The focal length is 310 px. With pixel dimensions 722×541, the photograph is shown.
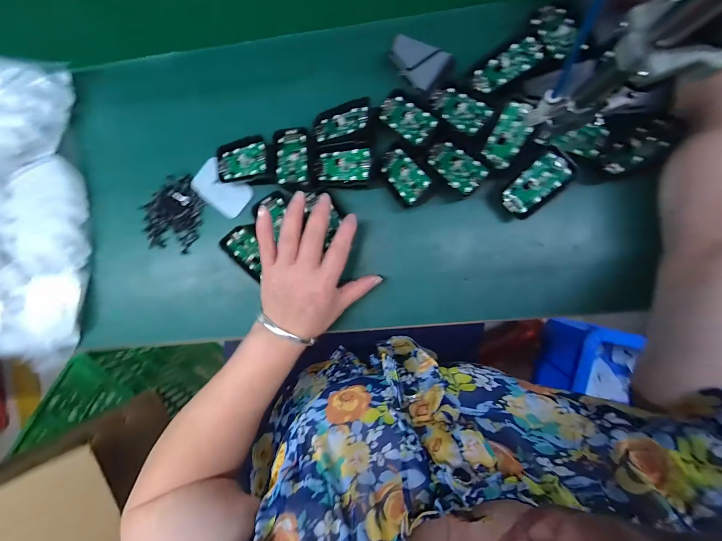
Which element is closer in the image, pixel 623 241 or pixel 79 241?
pixel 623 241

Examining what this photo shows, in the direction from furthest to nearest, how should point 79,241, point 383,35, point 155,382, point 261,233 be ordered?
point 155,382, point 79,241, point 383,35, point 261,233

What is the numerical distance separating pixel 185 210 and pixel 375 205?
0.754 feet

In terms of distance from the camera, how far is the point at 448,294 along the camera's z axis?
1.236ft

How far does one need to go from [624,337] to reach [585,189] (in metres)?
0.224

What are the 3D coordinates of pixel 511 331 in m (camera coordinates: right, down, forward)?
(0.474, 0.192, 0.984)

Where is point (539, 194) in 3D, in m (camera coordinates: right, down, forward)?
(0.183, -0.078, 0.319)

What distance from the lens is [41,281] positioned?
1.189 ft

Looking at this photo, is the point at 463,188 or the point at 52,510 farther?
the point at 52,510

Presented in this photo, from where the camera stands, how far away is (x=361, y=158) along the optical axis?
32.8cm

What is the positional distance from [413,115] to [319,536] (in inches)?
14.20

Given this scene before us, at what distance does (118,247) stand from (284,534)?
37.5 centimetres

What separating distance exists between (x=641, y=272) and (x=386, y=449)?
12.21 inches

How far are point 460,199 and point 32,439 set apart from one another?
45.41 inches

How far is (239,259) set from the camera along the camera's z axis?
351mm

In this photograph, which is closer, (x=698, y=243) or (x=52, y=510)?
(x=698, y=243)

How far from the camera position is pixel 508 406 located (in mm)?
258

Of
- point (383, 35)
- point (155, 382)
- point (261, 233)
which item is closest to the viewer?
point (261, 233)

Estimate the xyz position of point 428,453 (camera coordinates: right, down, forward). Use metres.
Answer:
(0.049, 0.132, 0.224)

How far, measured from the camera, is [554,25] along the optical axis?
308mm

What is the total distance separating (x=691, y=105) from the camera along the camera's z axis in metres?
0.277

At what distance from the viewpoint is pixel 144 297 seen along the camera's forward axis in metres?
0.392

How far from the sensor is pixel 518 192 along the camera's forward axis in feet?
1.071
